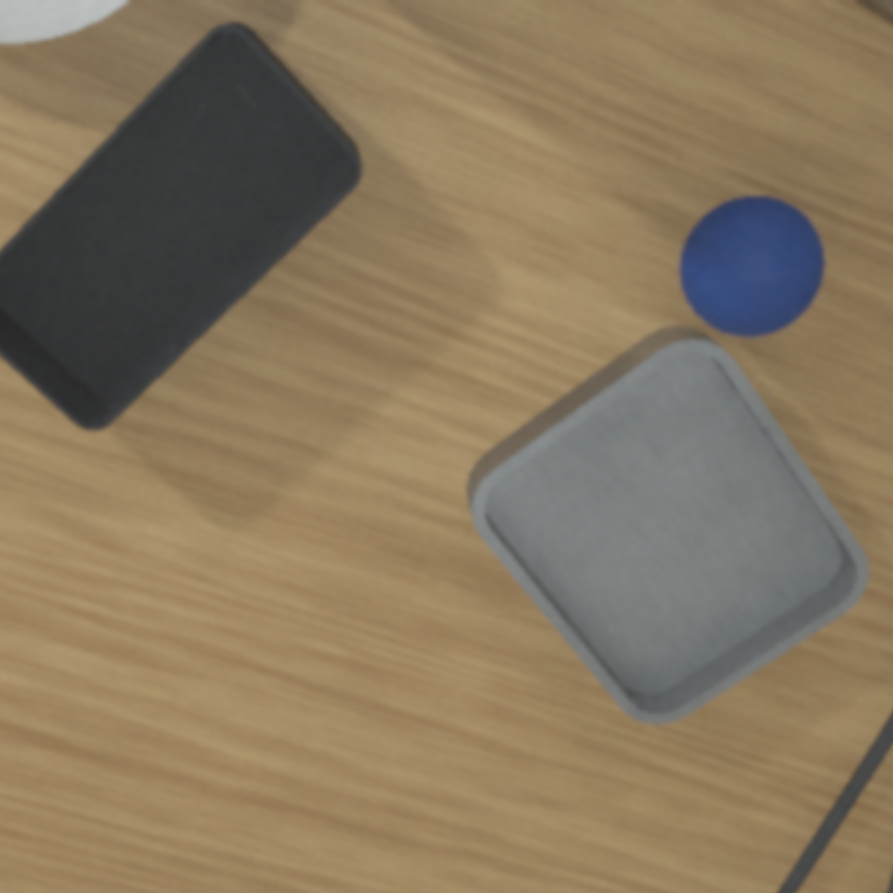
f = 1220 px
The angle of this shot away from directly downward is 20 deg.
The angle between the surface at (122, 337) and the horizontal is 0 deg.
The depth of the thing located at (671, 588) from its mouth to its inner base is 1.4 cm.
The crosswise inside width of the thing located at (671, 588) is 9.1 cm.
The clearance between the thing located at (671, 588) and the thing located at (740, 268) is 0.5 cm.
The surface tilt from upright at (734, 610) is 90 deg.
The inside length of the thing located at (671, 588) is 11.2 cm.
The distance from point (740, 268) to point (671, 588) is 12.7 cm.
